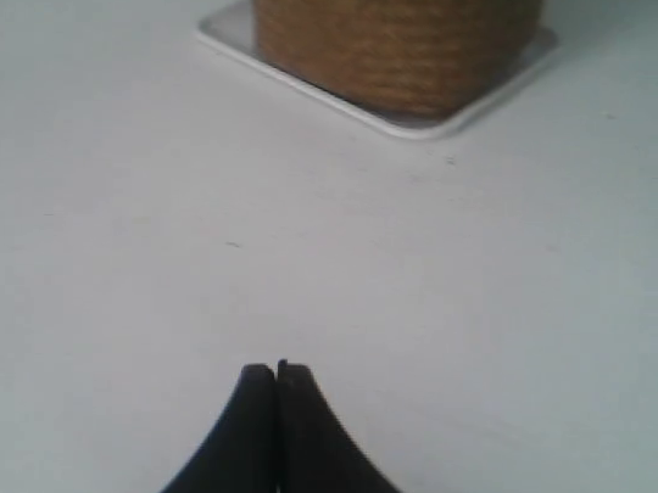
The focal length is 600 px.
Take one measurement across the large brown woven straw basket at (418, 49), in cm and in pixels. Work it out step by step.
Real size ~ 18.3 cm
Edge pixels: (260, 49), (522, 49)
Apparent size = 522 - 260 = 262 px
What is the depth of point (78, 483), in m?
0.240
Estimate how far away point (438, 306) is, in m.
0.289
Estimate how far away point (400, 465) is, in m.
0.232
